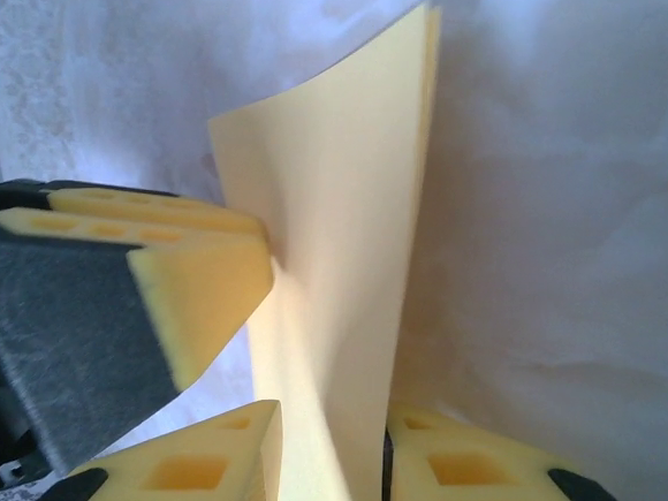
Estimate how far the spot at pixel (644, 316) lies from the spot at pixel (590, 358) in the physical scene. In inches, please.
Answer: 0.5 in
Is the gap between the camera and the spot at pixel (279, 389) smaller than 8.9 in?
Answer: yep
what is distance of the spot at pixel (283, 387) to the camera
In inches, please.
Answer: The spot at pixel (283, 387) sits about 5.8 in away.
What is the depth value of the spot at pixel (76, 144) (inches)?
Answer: 10.8 in or so.
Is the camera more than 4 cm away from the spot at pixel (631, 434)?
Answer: yep
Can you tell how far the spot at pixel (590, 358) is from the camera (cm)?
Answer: I'd estimate 7.7 cm.
